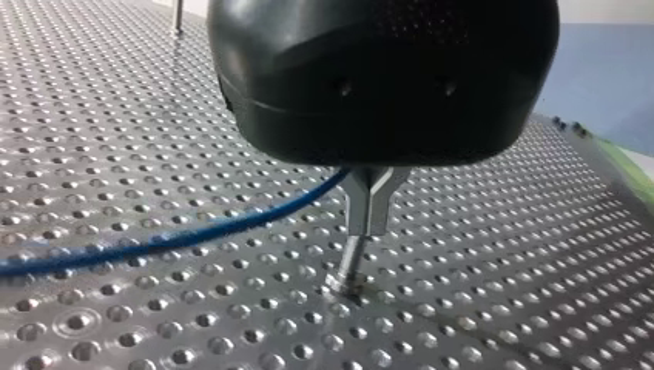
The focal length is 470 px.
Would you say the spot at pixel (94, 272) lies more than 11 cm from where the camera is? yes
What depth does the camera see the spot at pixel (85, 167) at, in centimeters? 26
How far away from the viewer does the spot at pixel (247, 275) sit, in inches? 8
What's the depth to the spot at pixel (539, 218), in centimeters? 36
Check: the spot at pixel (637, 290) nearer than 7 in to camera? no
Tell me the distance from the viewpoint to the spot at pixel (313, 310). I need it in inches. 8
